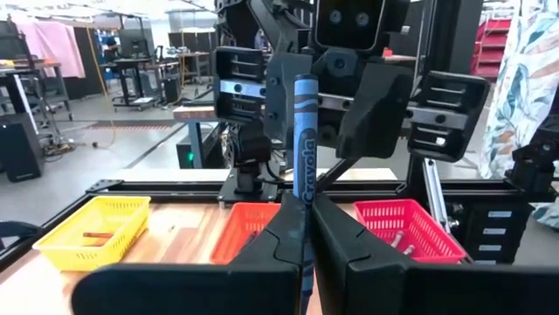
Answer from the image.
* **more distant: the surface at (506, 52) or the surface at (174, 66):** The surface at (174, 66).
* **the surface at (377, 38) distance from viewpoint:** 0.19 m.
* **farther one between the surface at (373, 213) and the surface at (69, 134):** The surface at (69, 134).
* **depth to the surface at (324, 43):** 0.20 m.
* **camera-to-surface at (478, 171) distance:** 2.55 m.
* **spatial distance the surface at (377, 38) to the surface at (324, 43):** 0.04 m.
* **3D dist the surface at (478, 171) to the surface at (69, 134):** 5.19 m.
